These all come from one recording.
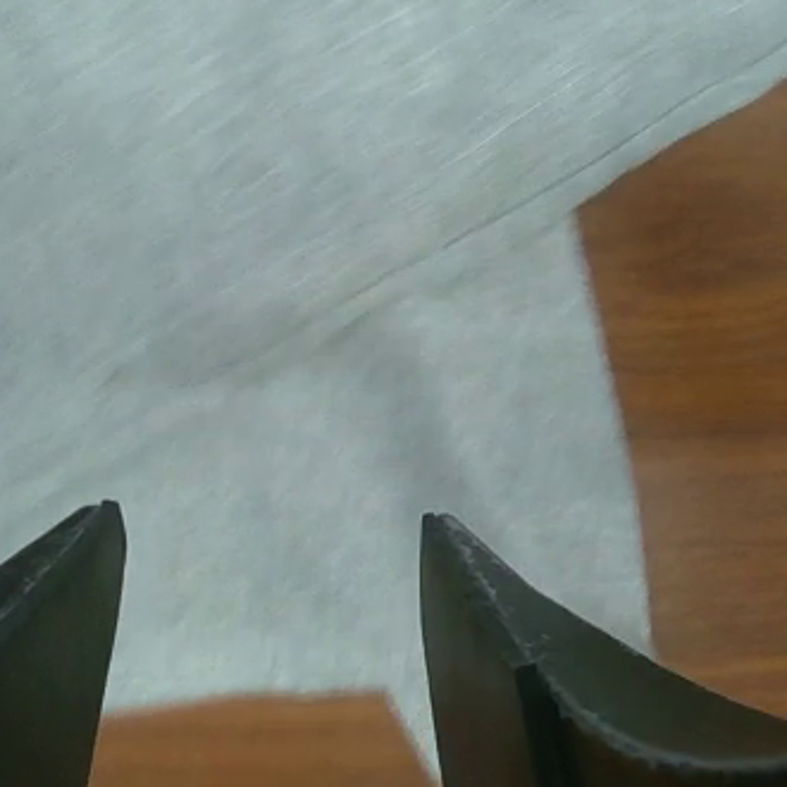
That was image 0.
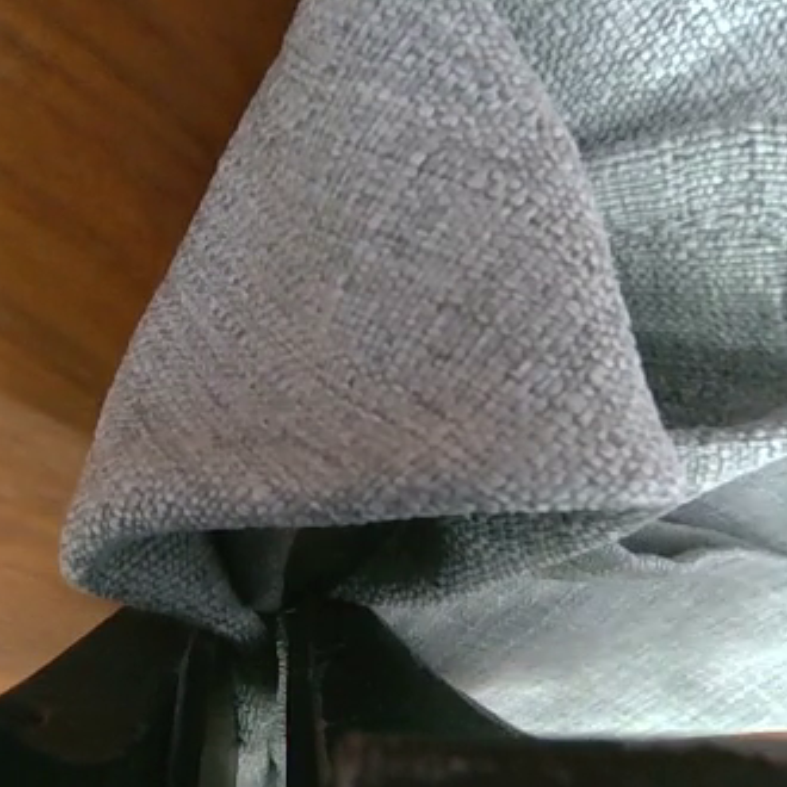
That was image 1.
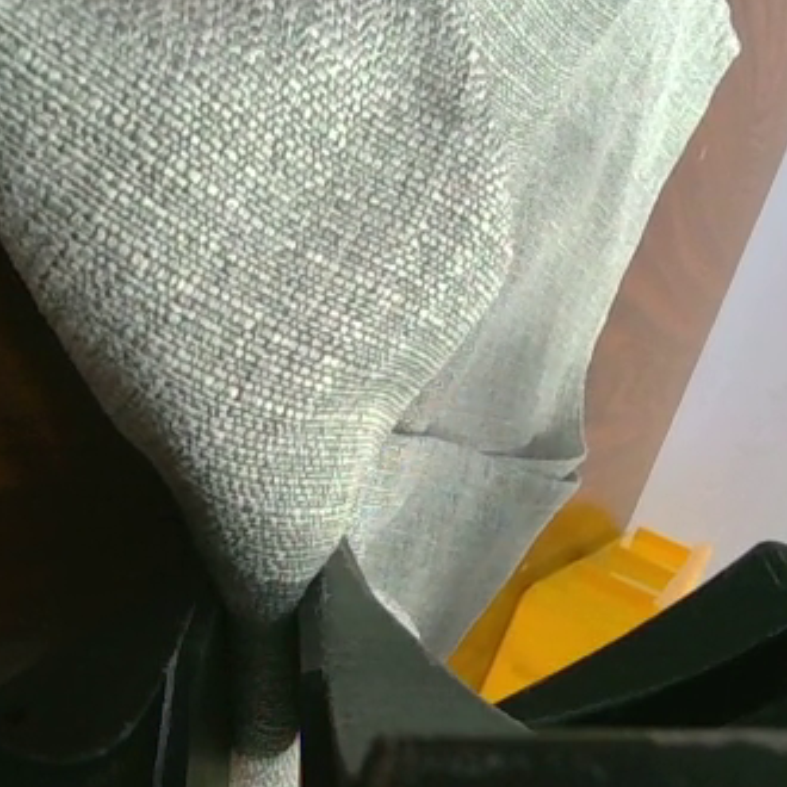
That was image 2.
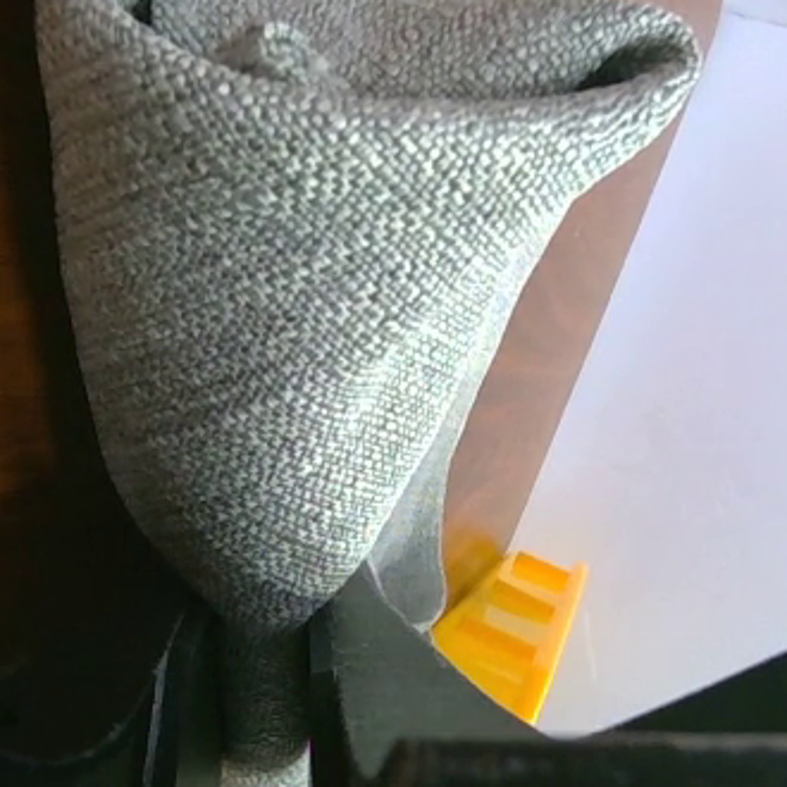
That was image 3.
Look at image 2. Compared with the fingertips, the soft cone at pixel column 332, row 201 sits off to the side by 0.4in to the right.
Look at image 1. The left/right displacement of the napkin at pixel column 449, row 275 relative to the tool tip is 0.7in to the right.
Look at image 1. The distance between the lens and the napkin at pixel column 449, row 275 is 3.1in.
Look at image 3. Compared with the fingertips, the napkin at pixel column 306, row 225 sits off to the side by 0.3in to the right.
